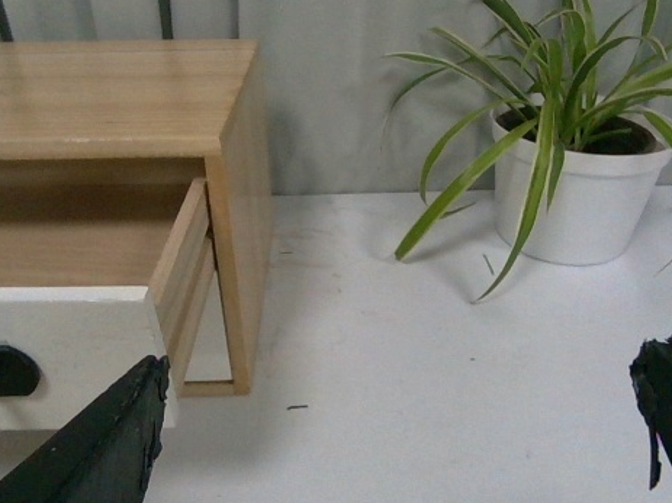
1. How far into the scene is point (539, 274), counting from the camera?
Estimated at 57.0 centimeters.
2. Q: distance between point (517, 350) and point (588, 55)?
I'd say 26.7 centimeters.
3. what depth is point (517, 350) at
That's 48.3 centimeters.
